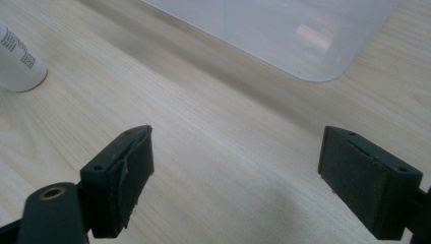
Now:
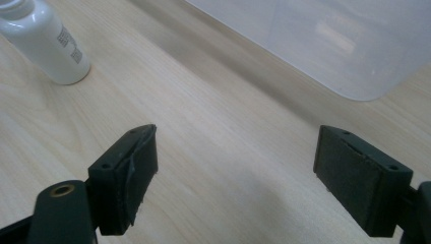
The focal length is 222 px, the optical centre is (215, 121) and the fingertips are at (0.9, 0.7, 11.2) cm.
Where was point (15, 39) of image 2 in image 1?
out of view
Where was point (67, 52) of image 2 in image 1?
[16, 57]
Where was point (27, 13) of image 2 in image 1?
out of view
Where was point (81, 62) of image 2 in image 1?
[35, 67]
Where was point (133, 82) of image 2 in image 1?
[91, 84]
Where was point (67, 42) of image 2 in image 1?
[14, 46]
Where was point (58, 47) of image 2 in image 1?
[4, 51]
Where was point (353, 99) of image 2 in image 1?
[312, 80]
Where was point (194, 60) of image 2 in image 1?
[153, 57]
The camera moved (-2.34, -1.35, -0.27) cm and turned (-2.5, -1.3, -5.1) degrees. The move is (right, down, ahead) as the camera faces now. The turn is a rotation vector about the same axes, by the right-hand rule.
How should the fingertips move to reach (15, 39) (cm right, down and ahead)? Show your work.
In image 1: out of view, so can't triangulate
Depth by eye: about 12.7 cm
Right of the camera = (x - centre x) * depth / focal length = (15 - 215) * 12.7 / 222 = -11.4 cm
Down from the camera = (y - centre y) * depth / focal length = (39 - 121) * 12.7 / 222 = -4.7 cm
Offset = (right, down, depth) - fingertips = (-11.4, -4.7, 12.7) - (0.9, 0.7, 11.2) = (-12.3, -5.4, 1.5) cm
Between the fingers? no
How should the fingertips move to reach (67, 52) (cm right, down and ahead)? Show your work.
In image 1: (16, 57)
Lens distortion: small
With the camera's turn undone = (16, 57) rotated by (2.5, 1.3, 5.1) degrees = (29, 30)
Parallax in x = 29 - 67 = -38 px
Pixels from centre = 29 - 215 = -186 px
Depth = (focal length * move right - pixels from centre * move ahead) / parallax = (222 * (-2.34) - (-186) * (-0.27)) / (-38) = (-519.48 - 50.22) / (-38) = -569.7 / (-38) = 15.0 cm
Right of the camera: about -10.1 cm
Down from the camera: about -4.8 cm
Offset = (right, down, depth) - fingertips = (-10.1, -4.8, 15.0) - (0.9, 0.7, 11.2) = (-11.0, -5.5, 3.8) cm
Between the fingers? no
